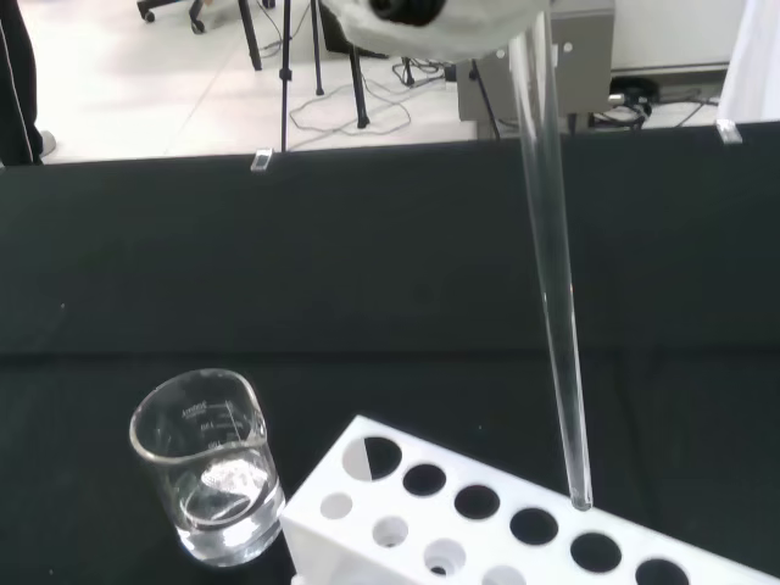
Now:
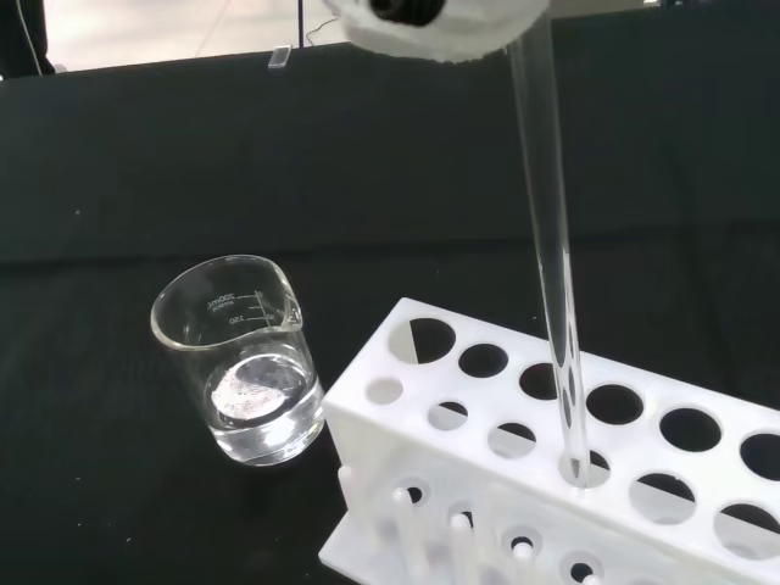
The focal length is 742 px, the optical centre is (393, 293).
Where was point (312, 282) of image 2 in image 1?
[279, 383]
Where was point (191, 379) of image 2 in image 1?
[162, 485]
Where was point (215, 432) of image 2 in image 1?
[180, 531]
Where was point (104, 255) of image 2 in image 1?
[84, 349]
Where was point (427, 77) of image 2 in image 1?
[395, 188]
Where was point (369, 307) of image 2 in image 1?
[331, 411]
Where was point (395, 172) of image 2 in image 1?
[361, 279]
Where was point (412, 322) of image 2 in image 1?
[365, 439]
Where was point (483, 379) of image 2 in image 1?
[423, 498]
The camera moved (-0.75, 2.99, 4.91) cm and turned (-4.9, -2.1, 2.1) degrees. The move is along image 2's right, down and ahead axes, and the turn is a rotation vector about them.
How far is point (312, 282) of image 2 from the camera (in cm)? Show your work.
In image 1: (279, 383)
Lens distortion: small
Corrected for the turn = (279, 383) rotated by (4.9, 2.1, -2.1) degrees = (310, 322)
Disparity in y = 322 - 282 = 40 px
Pixels from centre = 322 - 293 = 29 px
Depth = (focal length * move down - pixels from centre * move ahead) / disparity = (742 * 2.99 - 29 * 4.91) / 40 = (2218.58 - 142.39) / 40 = 2076.19 / 40 = 51.9 cm
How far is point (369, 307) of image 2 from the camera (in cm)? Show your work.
In image 1: (331, 411)
Lens distortion: small
Corrected for the turn = (331, 411) rotated by (4.9, 2.1, -2.1) degrees = (362, 348)
Disparity in y = 348 - 307 = 41 px
Pixels from centre = 348 - 293 = 55 px
Depth = (focal length * move down - pixels from centre * move ahead) / disparity = (742 * 2.99 - 55 * 4.91) / 41 = (2218.58 - 270.05) / 41 = 1948.53 / 41 = 47.5 cm
